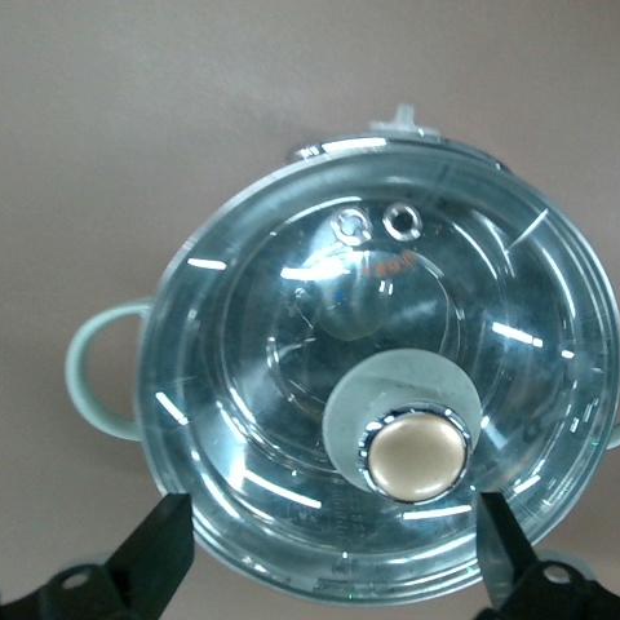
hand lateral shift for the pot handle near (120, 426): left: 0.114 meters
